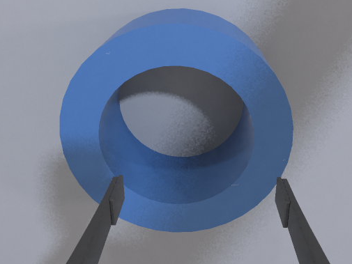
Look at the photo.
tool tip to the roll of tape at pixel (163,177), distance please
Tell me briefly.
The fingertips are 0.059 meters from the roll of tape.
